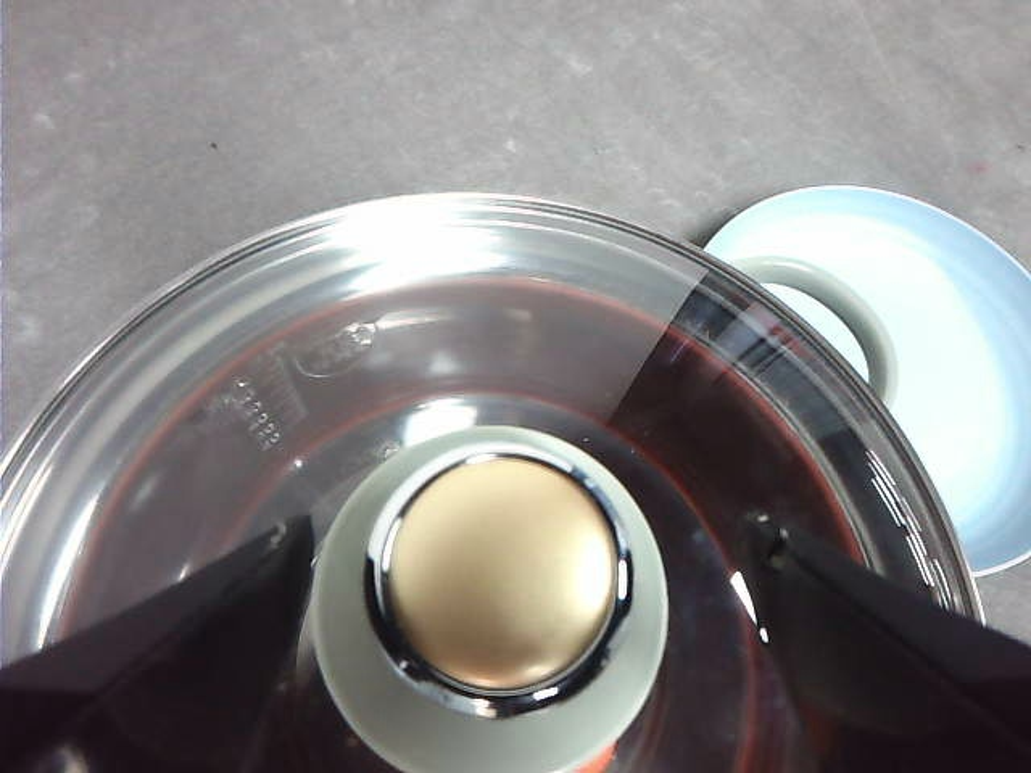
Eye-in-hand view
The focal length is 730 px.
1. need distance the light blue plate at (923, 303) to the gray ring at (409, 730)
~35.2 centimeters
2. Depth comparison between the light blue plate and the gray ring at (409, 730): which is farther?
the light blue plate
